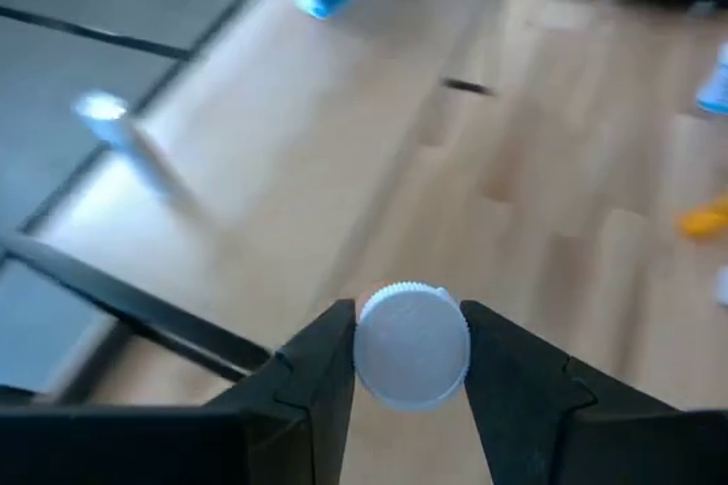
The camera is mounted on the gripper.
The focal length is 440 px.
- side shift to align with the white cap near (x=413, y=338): 0.2 centimetres left
